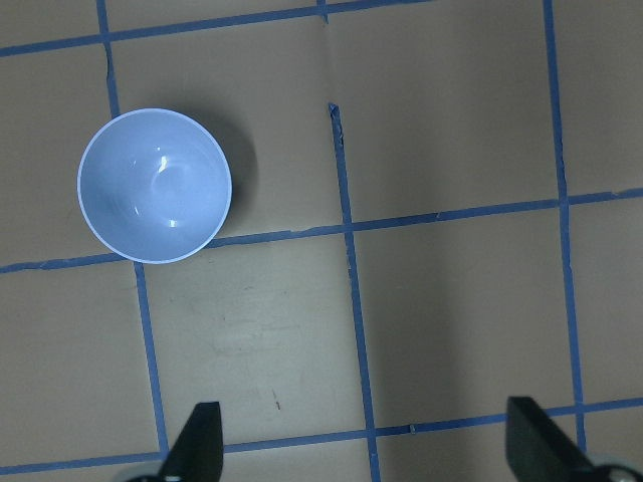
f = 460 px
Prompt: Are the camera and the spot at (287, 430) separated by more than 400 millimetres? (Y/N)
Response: Y.

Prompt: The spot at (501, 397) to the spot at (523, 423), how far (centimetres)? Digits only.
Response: 43.0

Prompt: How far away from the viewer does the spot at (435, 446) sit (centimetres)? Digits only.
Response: 52.3

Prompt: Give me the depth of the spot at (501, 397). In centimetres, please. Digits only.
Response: 52.0

